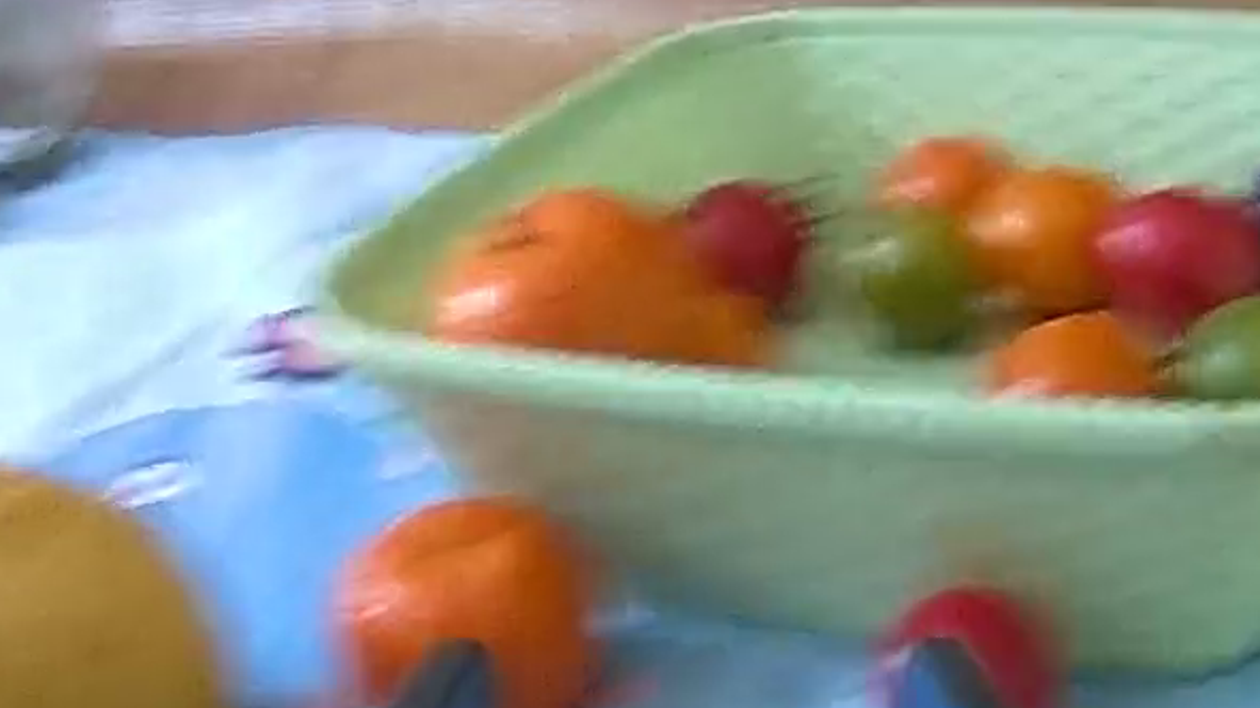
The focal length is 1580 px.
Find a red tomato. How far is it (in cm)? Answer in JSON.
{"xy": [1173, 254], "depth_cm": 22.3}
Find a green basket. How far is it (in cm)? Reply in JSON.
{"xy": [841, 485], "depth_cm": 16.3}
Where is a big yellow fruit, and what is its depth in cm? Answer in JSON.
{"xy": [11, 630], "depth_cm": 14.5}
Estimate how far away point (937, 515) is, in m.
0.161
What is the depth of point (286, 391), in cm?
26.7
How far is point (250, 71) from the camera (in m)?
0.414
